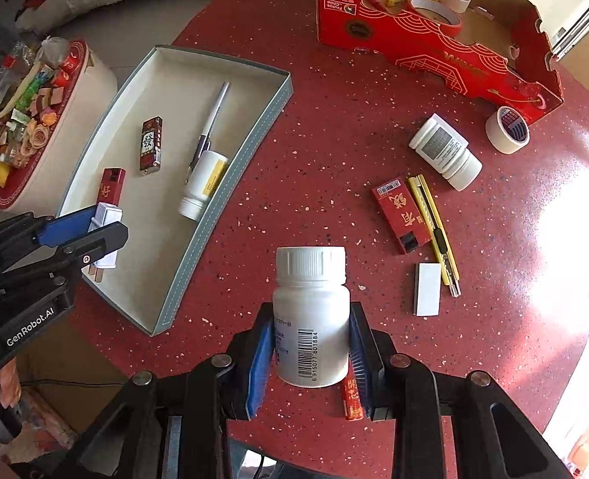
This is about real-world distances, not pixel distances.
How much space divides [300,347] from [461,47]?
300 millimetres

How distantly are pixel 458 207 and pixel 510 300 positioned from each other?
12.8 centimetres

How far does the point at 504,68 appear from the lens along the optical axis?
0.554ft

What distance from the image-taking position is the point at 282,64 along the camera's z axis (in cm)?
27.4

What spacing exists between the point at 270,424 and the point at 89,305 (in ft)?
0.885

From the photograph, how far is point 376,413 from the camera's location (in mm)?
65

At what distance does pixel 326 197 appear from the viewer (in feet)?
0.837

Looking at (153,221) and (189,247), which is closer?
(189,247)

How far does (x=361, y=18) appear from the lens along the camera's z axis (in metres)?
0.205

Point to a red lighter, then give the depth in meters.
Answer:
[351,400], 0.226 meters

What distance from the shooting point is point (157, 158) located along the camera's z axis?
0.854ft

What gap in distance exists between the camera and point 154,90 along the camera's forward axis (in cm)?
28.3

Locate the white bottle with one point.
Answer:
[311, 313]

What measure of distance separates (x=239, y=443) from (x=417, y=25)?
48.8 centimetres

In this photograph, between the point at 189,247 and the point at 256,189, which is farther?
the point at 256,189

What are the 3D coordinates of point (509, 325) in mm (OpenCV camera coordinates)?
(246, 100, 225)

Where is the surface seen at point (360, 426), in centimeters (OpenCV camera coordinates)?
(6.8, 20.2, 23.2)

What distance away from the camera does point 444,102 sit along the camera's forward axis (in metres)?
0.253
